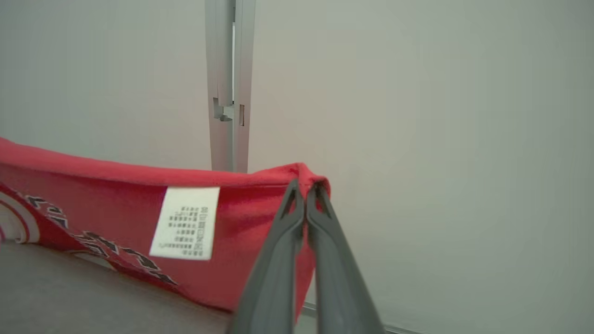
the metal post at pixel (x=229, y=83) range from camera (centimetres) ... 36
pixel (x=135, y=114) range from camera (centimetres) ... 42
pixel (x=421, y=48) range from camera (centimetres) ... 30
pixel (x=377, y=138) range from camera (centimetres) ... 35
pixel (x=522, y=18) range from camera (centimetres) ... 26
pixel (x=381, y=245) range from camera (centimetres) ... 43
